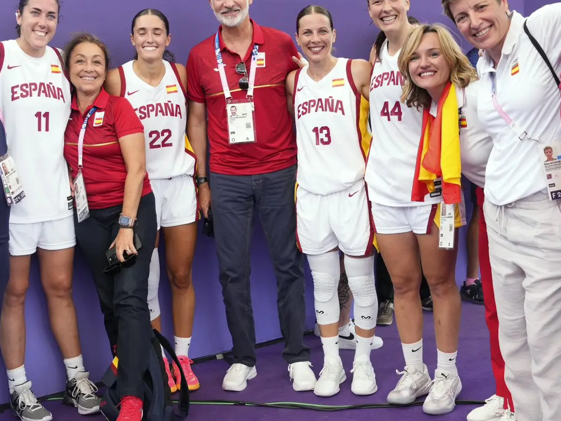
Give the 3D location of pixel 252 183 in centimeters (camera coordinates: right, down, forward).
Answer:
(-13, -13, 374)

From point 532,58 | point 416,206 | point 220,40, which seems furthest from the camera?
point 220,40

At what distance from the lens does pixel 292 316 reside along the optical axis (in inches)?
151

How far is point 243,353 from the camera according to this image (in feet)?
12.6

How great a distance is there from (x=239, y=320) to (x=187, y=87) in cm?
120

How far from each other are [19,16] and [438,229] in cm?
202

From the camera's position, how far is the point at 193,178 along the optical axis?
152 inches

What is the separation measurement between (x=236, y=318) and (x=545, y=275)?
1793mm

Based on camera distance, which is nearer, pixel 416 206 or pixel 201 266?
pixel 416 206

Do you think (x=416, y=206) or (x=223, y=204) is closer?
(x=416, y=206)

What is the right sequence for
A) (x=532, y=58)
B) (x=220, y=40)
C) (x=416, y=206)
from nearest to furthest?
(x=532, y=58)
(x=416, y=206)
(x=220, y=40)

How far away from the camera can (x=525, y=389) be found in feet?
8.88

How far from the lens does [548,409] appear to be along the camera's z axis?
252cm

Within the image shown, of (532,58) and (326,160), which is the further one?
(326,160)

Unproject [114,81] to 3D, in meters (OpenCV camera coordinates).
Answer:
(-0.79, -0.61, 3.64)

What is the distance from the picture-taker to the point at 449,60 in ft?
9.58

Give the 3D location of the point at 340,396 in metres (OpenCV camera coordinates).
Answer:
(0.28, 0.86, 3.56)

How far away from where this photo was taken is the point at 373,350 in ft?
13.9

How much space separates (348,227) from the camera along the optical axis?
3.51 metres

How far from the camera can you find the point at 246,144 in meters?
3.73

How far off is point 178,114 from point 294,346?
4.21 ft

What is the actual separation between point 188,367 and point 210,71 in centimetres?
148

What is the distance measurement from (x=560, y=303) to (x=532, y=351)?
205 millimetres
